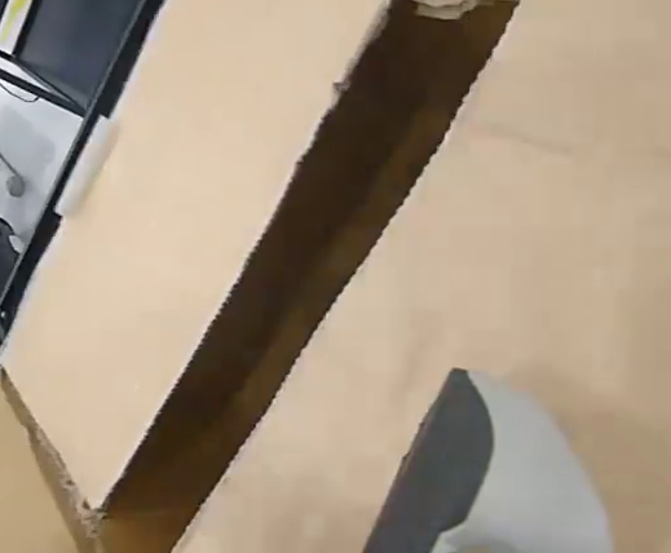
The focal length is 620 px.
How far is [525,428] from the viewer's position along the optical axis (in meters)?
0.09

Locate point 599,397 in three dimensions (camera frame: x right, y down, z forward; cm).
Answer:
(4.7, 2.4, 13.2)

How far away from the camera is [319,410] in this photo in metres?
0.16

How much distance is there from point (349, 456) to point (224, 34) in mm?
162

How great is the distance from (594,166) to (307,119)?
3.31 inches

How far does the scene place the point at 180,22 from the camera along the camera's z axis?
0.26 meters

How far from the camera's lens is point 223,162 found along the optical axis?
217mm

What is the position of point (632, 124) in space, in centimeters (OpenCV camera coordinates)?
(5.7, -2.9, 14.7)

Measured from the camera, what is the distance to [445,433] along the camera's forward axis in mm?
98

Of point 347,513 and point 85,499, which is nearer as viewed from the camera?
point 347,513

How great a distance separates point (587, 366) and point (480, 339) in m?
0.02

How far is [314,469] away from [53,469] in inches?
5.89

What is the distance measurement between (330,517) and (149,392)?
0.285 feet

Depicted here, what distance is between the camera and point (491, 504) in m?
0.08

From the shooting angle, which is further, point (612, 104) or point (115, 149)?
point (115, 149)

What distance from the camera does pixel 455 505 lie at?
85 millimetres

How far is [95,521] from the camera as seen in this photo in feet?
0.73

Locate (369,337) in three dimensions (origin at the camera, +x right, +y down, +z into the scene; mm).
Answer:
(7, 16, 160)

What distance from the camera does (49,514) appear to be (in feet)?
0.75
